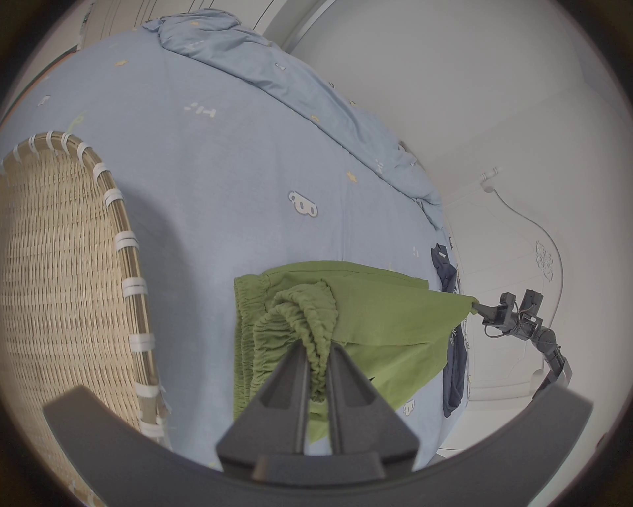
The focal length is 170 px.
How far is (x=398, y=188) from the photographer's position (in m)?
0.562

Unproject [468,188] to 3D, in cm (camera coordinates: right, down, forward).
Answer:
(111.7, -47.4, 94.6)

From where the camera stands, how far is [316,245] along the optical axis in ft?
0.778

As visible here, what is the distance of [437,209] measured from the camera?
2.452 ft

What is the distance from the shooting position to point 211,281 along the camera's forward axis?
14.2cm

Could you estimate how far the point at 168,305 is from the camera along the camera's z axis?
0.113 meters

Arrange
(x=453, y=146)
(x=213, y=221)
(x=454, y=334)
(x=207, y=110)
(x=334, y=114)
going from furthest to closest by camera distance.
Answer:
(x=453, y=146)
(x=454, y=334)
(x=334, y=114)
(x=207, y=110)
(x=213, y=221)

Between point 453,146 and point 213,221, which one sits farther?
point 453,146

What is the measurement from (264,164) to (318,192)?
0.098 metres

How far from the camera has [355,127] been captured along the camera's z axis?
426mm

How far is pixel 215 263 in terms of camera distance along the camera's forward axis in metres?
0.149

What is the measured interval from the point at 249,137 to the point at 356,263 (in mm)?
263

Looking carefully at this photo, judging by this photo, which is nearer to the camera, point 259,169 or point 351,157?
point 259,169

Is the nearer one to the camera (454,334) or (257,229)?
(257,229)

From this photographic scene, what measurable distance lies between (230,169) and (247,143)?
6.4 cm

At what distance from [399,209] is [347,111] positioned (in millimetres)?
337

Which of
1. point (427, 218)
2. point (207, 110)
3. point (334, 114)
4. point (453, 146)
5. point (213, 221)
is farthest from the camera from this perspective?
point (453, 146)

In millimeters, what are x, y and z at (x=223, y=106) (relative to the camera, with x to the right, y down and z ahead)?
(-157, -247, 209)

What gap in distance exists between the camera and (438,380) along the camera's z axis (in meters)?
0.369

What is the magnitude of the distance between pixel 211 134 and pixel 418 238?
0.626 meters

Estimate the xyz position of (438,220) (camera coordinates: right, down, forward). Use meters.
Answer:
(0.636, -0.170, 0.761)

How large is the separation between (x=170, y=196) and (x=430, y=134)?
183.6 centimetres

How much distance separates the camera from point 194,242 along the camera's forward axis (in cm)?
14.2
